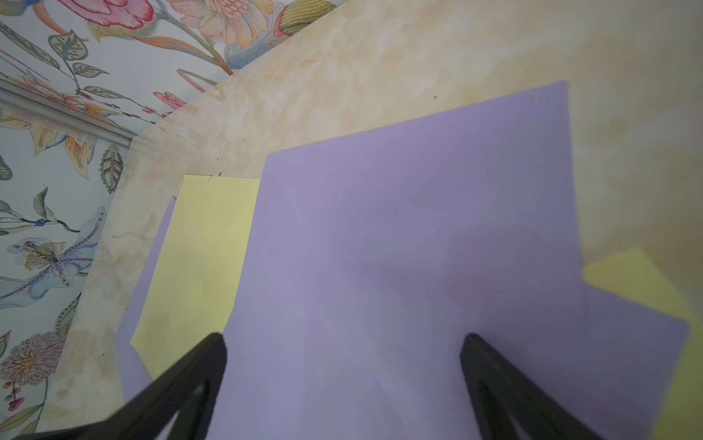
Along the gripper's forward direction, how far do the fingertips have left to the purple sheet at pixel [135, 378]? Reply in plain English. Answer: To be level with the purple sheet at pixel [135, 378], the gripper must still advance 3.8 in.
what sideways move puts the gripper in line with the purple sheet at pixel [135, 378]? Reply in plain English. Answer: The TCP must translate sideways to align with the purple sheet at pixel [135, 378], by 8.8 in left.
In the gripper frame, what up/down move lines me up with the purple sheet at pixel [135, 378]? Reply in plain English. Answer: For the arm to point straight at the purple sheet at pixel [135, 378], its up/down shift in the gripper's own frame is 7.0 in down.
